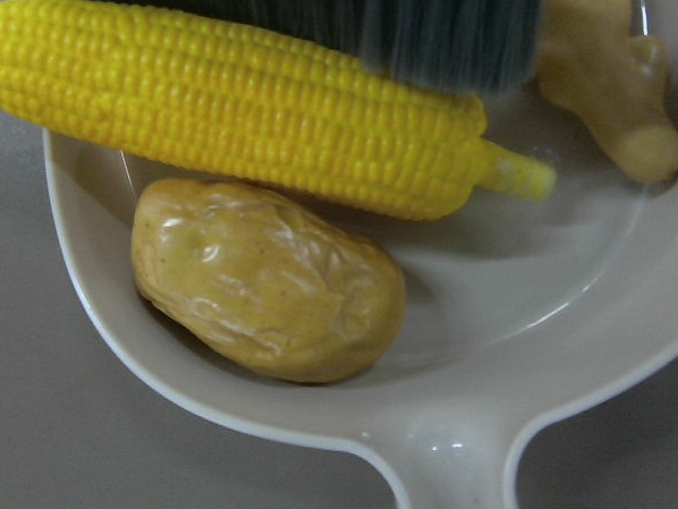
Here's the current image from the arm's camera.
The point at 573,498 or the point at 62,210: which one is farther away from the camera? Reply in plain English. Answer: Of the point at 573,498 and the point at 62,210, the one with the larger depth is the point at 573,498.
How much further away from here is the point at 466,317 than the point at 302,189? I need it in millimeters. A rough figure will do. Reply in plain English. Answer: Relative to the camera, the point at 466,317 is deeper than the point at 302,189 by 37 mm.
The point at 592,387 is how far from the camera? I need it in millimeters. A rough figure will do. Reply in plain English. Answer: The z-distance from the camera to the point at 592,387 is 143 mm.
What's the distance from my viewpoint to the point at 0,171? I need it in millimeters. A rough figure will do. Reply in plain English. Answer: The distance from the camera to the point at 0,171 is 215 mm.
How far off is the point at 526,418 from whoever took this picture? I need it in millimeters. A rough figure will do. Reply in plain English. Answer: The point at 526,418 lies at roughly 143 mm from the camera.
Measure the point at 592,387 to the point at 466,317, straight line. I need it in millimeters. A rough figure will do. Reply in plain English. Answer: A string stretched from the point at 592,387 to the point at 466,317 would measure 61 mm.
